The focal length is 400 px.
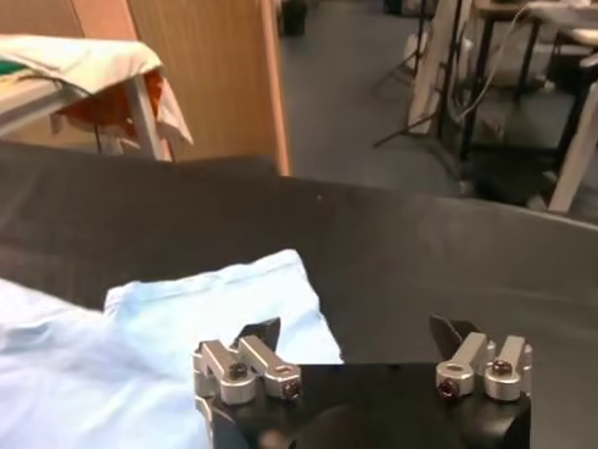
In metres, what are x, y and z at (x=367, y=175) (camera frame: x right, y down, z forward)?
(0.360, -0.257, 2.079)

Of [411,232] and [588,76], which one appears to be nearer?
[411,232]

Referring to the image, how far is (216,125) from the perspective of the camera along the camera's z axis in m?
1.951

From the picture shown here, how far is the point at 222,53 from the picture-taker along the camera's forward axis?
177.0cm

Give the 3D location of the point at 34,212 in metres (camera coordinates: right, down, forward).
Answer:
(-0.287, -0.012, 0.464)

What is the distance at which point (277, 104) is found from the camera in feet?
5.158

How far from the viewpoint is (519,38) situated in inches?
128.62

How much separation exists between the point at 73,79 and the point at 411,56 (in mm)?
2928

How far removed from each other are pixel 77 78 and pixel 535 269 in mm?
958

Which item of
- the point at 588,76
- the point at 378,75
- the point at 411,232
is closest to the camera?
the point at 411,232

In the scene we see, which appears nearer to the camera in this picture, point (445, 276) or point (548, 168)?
point (445, 276)

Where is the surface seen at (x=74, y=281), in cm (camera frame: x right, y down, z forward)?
(-19.8, 5.1, 37.5)

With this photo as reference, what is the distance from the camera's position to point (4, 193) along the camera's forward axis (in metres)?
0.501

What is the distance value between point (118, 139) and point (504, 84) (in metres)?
2.918

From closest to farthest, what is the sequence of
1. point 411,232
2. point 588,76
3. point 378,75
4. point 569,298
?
point 569,298 < point 411,232 < point 588,76 < point 378,75

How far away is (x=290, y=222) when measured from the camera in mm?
421

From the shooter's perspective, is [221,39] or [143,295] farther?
[221,39]

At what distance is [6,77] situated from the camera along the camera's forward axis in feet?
2.775

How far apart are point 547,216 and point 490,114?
2542 mm

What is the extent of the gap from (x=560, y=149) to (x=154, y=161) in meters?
2.114

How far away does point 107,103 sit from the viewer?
1.176m

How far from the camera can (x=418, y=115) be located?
241.1cm

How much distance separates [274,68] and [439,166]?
109.1 centimetres
